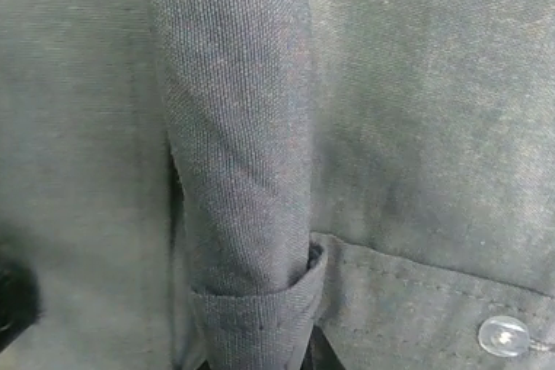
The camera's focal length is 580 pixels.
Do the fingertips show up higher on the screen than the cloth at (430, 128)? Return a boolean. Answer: False
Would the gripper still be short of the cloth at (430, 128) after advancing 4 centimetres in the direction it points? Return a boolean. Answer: False
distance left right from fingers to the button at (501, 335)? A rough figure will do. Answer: Right 6 centimetres
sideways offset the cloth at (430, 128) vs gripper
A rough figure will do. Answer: Right 4 centimetres
